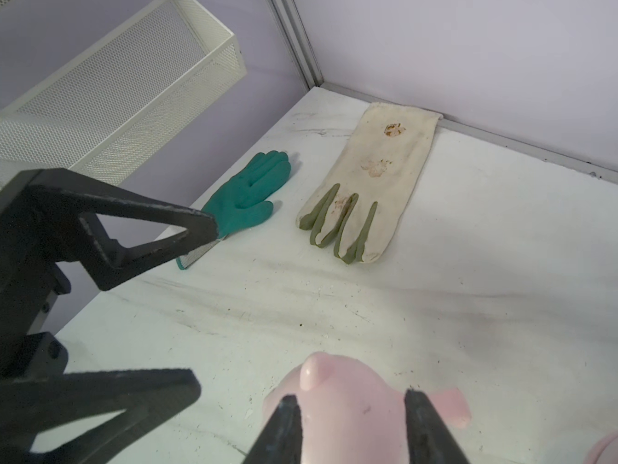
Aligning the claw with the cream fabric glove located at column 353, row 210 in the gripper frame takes 2 mm right and 69 mm down.
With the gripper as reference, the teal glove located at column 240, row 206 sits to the left.
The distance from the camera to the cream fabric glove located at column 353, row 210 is 409 mm.
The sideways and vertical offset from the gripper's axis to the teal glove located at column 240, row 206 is 173 mm left and 91 mm down.
